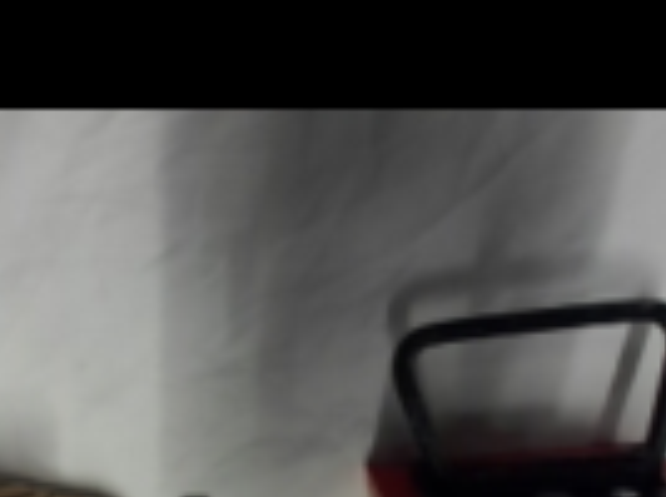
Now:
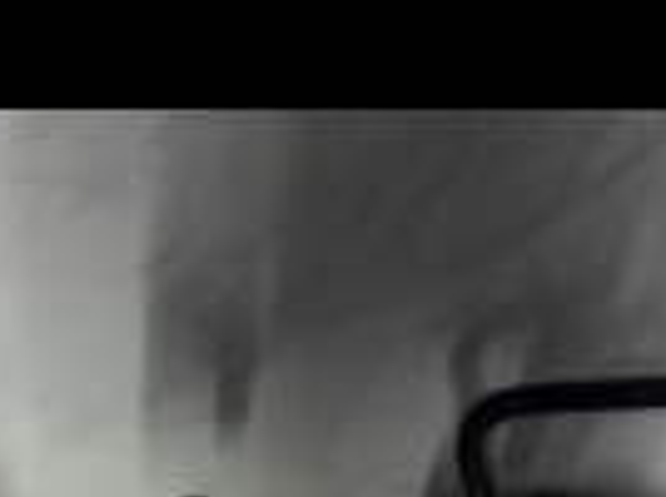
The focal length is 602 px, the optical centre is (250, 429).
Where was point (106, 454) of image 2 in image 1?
[131, 410]
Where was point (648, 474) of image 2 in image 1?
[542, 398]
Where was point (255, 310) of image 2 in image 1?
[241, 288]
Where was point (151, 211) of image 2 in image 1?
[162, 218]
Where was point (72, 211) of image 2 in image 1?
[103, 221]
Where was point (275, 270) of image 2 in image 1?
[254, 257]
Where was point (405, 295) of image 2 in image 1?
[349, 271]
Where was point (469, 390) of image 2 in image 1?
[403, 340]
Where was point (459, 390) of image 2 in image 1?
[396, 340]
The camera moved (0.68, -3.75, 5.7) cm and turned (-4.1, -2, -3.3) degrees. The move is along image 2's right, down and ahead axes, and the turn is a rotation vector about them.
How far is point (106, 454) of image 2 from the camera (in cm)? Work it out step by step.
Same point in image 1: (131, 410)
Lens distortion: small
With the camera's turn undone = (131, 410) rotated by (4.1, 2, 3.3) degrees = (155, 361)
Shift in y = 361 - 454 = -93 px
Pixels from centre = 361 - 429 = -68 px
Depth = (focal length * move down - pixels from centre * move ahead) / shift = (602 * (-3.75) - (-68) * 5.7) / (-93) = (-2257.5 - (-387.6)) / (-93) = -1869.9 / (-93) = 20.1 cm
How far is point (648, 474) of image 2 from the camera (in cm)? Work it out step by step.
Same point in image 1: (542, 398)
Lens distortion: small
With the camera's turn undone = (542, 398) rotated by (4.1, 2, 3.3) degrees = (573, 372)
Shift in y = 372 - 474 = -102 px
Pixels from centre = 372 - 429 = -57 px
Depth = (focal length * move down - pixels from centre * move ahead) / shift = (602 * (-3.75) - (-57) * 5.7) / (-102) = (-2257.5 - (-324.9)) / (-102) = -1932.6 / (-102) = 18.9 cm
